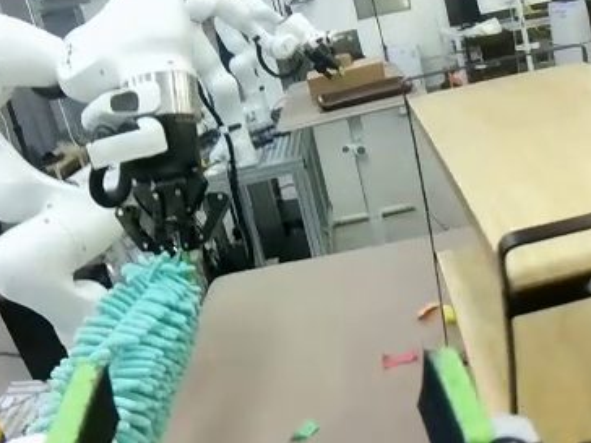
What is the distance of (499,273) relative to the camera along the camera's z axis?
23.5cm

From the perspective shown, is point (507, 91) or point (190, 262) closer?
point (507, 91)

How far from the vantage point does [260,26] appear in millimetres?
2540

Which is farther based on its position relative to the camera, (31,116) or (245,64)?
(31,116)

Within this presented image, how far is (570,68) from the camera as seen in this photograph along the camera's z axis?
0.541 m

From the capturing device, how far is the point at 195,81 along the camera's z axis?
2.124 feet

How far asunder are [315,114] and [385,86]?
31.3cm

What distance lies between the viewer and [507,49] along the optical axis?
5201mm

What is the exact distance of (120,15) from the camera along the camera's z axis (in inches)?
24.47

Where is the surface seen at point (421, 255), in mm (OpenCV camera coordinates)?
(221, 60, 1008)

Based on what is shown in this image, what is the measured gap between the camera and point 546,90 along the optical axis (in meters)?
0.486

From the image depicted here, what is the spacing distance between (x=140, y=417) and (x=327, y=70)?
223.9 cm

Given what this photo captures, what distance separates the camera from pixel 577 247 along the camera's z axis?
0.233 m

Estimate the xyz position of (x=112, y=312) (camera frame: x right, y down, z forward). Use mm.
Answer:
(-142, 73, 440)

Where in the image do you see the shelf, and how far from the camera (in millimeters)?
(567, 187), 289 millimeters

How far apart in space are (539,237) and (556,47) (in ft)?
18.429

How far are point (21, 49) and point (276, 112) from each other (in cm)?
210.4

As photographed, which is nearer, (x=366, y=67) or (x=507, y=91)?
(x=507, y=91)
